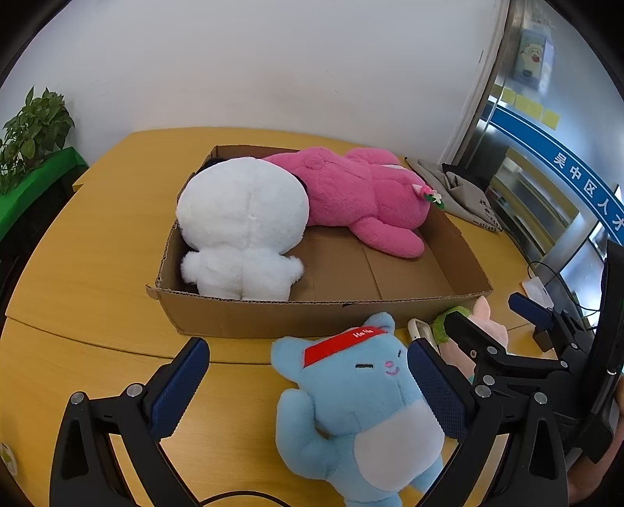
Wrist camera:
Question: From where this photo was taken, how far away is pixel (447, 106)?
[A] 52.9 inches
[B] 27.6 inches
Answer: B

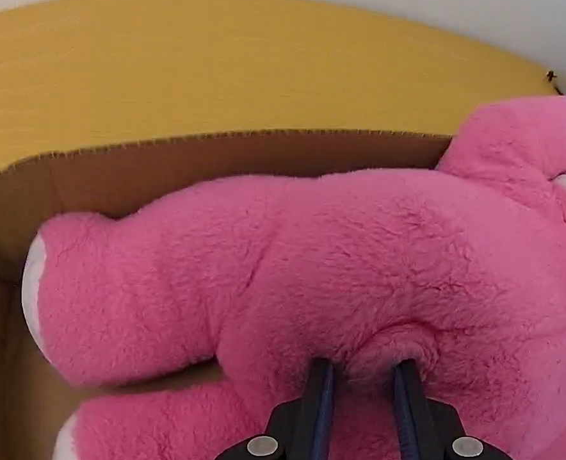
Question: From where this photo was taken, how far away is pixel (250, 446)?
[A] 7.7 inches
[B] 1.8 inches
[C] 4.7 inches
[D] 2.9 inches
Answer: D

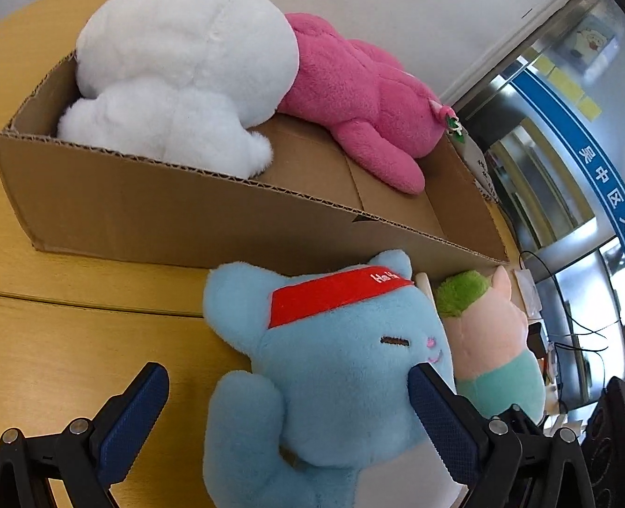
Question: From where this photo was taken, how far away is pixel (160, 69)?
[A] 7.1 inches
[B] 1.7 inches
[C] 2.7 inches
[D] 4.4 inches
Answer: D

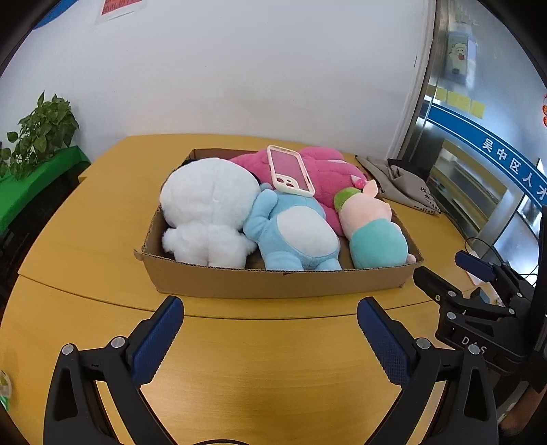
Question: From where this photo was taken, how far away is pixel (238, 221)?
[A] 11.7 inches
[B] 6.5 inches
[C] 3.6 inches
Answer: A

